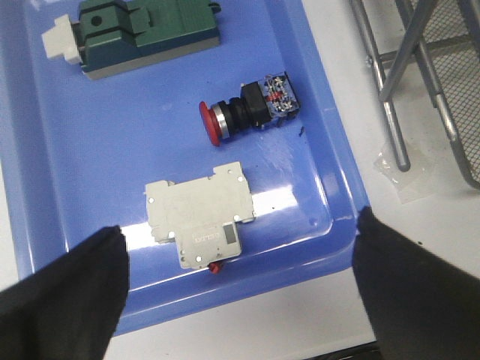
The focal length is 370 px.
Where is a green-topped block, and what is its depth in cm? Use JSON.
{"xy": [143, 34], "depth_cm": 30.4}
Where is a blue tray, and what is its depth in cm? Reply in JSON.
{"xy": [61, 172], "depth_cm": 31.5}
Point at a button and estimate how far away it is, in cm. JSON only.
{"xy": [247, 109], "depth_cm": 29.2}
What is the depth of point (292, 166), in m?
0.31
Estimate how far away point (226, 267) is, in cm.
29.4
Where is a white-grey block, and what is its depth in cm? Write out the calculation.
Location: (199, 214)
Edge pixels: (150, 232), (253, 206)
Span in pixels = √((253 − 150)² + (232 − 206)²) = 106 px
True span ≈ 7.7 cm
Depth = focal length × true span / span in pixels = 370 × 7.7 / 106 = 26.9 cm
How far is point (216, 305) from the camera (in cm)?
26.9
